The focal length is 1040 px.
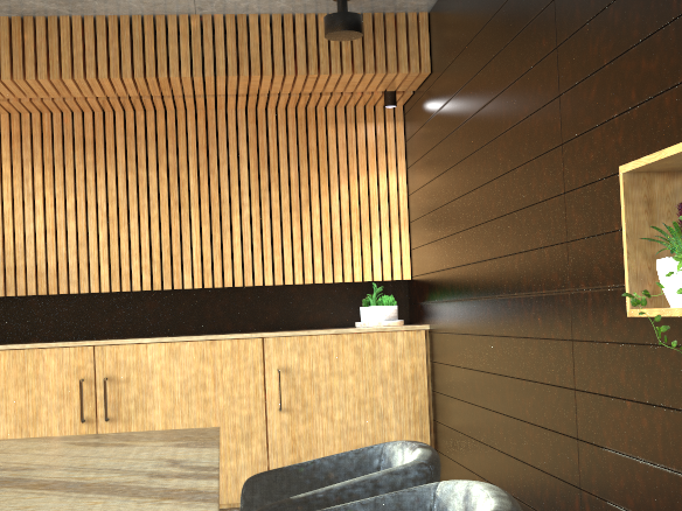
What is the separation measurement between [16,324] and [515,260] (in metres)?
4.48

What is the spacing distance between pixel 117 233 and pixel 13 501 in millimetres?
5576

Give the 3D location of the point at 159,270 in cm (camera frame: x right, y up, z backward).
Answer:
(-143, -12, -817)

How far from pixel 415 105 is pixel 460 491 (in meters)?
5.67

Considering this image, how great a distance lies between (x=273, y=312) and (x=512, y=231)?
3.35 metres

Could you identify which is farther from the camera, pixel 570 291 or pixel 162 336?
pixel 162 336

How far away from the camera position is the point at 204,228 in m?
8.23

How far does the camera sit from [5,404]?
7.39 meters

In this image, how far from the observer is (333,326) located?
8503 millimetres

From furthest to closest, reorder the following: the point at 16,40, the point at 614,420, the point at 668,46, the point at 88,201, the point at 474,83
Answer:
the point at 88,201 → the point at 16,40 → the point at 474,83 → the point at 614,420 → the point at 668,46

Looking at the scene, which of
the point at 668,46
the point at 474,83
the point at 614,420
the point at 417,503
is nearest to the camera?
the point at 417,503

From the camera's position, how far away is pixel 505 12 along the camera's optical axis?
5.48m

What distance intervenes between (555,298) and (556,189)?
0.51m

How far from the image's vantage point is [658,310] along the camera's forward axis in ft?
10.2

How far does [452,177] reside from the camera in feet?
22.4

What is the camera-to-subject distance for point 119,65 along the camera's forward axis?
23.5 feet

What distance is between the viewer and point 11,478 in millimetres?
3120

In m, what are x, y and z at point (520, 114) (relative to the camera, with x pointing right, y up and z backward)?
(0.91, 0.71, -5.27)

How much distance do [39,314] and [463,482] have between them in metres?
6.22

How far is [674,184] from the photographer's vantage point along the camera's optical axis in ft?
11.1

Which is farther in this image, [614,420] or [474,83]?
[474,83]

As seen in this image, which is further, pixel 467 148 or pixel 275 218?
pixel 275 218

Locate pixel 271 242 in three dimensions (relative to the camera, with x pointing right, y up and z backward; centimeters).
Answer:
(-57, 11, -849)
